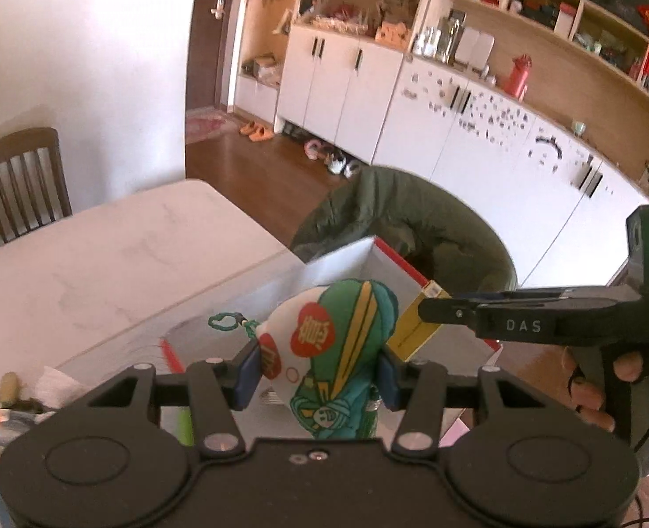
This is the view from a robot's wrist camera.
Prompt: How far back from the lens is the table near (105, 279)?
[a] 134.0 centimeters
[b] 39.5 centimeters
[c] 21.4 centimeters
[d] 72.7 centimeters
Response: b

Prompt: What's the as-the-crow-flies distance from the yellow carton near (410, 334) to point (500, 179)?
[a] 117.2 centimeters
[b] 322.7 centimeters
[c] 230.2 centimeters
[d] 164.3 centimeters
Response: d

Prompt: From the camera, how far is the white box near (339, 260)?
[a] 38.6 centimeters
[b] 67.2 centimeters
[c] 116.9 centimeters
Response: a

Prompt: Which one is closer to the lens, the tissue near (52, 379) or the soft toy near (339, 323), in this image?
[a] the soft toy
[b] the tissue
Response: a

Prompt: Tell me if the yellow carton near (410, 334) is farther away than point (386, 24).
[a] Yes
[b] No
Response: b

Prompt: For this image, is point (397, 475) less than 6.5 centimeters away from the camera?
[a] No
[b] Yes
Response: b

